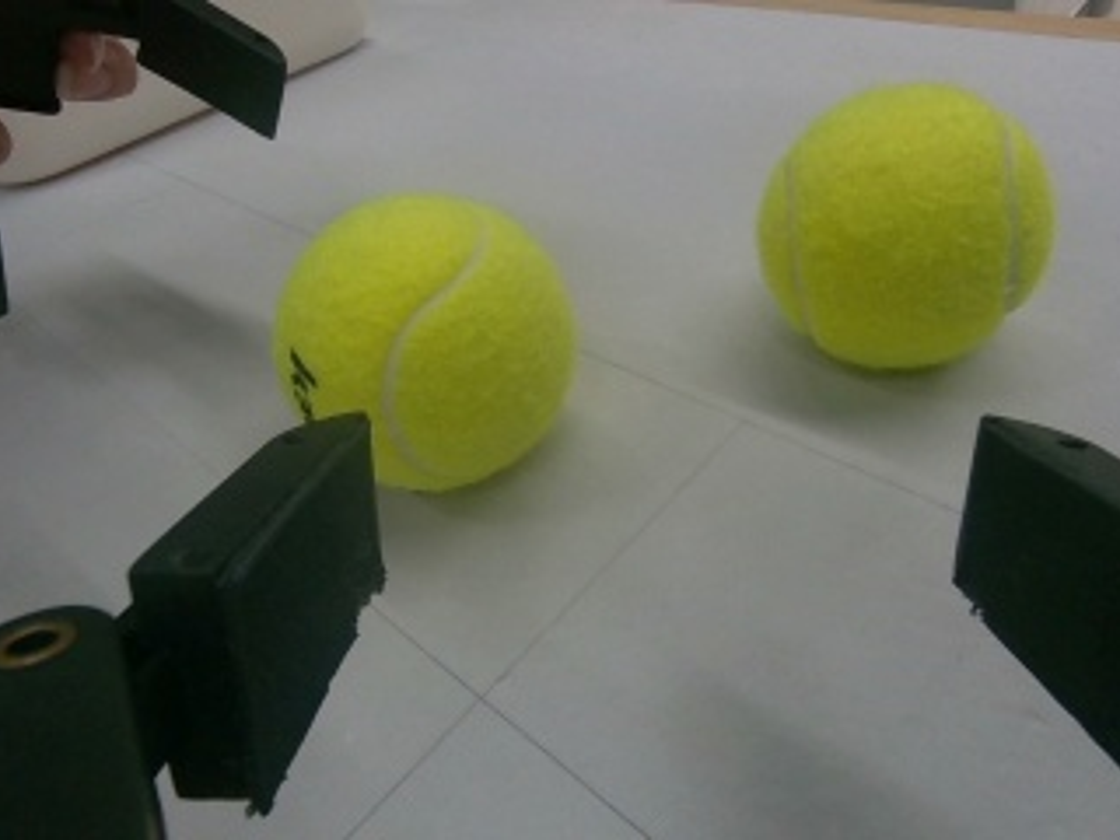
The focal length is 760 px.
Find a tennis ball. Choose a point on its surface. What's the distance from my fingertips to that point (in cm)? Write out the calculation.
Where the fingertips would meet: pixel (657, 463), depth: about 11.2 cm
Tennis ball: pixel (425, 341), depth: about 14.6 cm
Ahead = object depth - fingertip depth = 14.6 - 11.2 = 3.4 cm
Right of the fingertips: about -4.2 cm
Down from the fingertips: about -2.2 cm
Total distance = sqrt(ahead^2 + right^2 + down^2) = sqrt(3.4^2 + (-4.2)^2 + (-2.2)^2) = 5.8 cm
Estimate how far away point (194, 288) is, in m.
0.275
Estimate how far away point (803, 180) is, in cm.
17.2
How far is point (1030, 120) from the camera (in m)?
0.297
